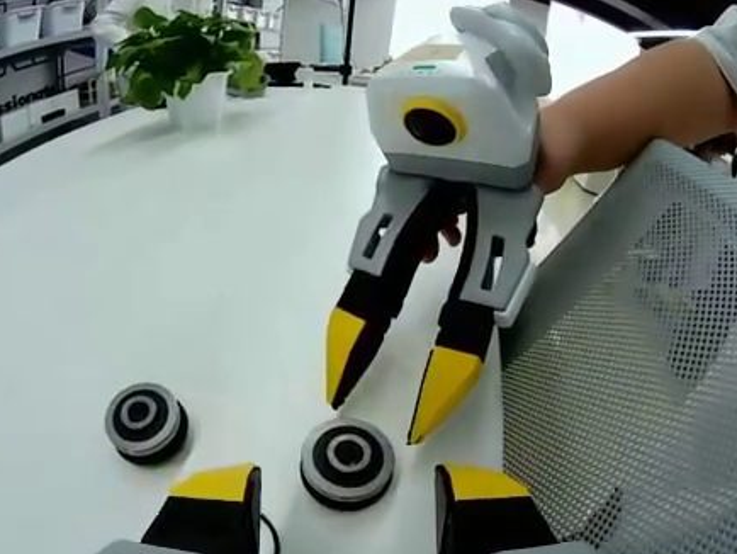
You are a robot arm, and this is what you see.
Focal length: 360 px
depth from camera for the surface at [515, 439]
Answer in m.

The surface at [515, 439] sits 0.202m from the camera.

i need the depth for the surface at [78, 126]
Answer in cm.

Along the camera's viewing axis, the surface at [78, 126] is 182.5cm out.

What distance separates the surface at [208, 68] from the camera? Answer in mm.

The surface at [208, 68] lies at roughly 611mm from the camera.

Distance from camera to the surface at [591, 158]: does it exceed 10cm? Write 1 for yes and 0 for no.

1

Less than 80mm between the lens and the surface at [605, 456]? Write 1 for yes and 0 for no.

0

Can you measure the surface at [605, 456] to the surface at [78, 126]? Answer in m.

The Euclidean distance from the surface at [605, 456] to the surface at [78, 126] measures 3.054m.

